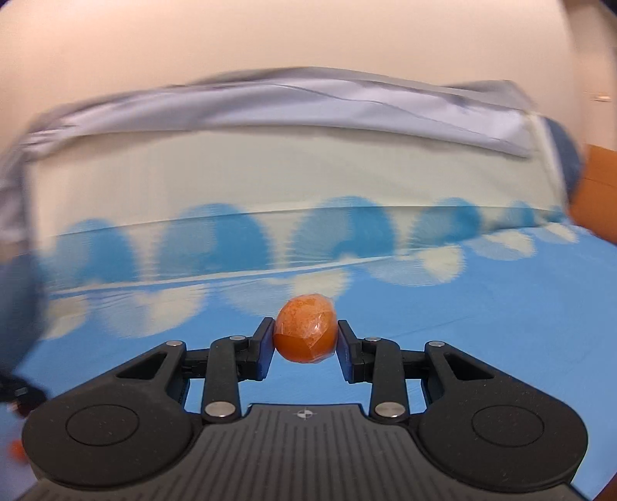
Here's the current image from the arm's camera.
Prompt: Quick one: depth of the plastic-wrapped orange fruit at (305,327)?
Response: It's 125 mm away.

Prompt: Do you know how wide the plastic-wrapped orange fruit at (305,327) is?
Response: I'd say 29 mm.

